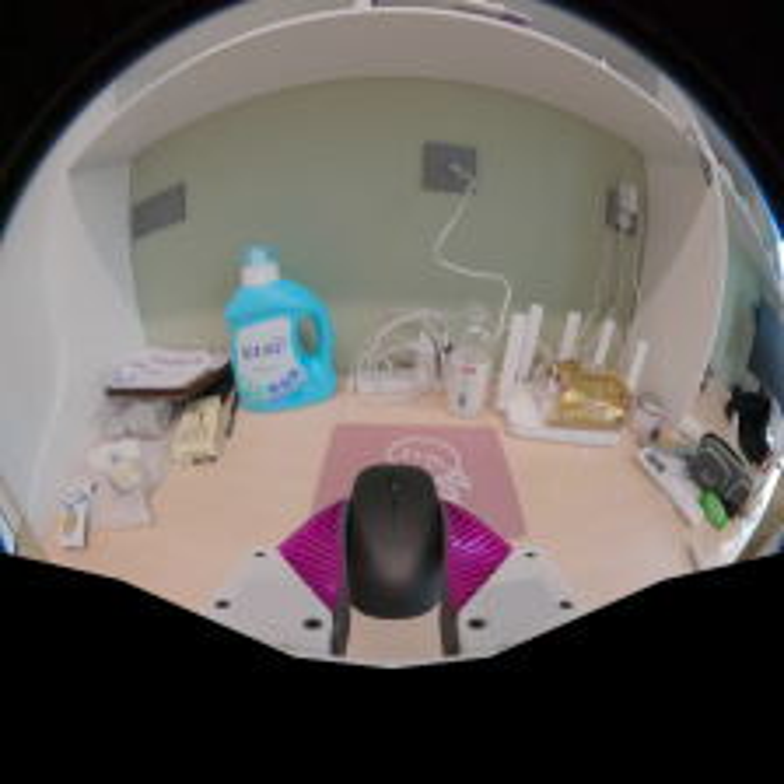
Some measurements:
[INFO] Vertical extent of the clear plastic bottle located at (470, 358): 17 cm
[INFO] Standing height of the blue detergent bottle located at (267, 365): 26 cm
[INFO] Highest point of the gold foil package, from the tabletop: 11 cm
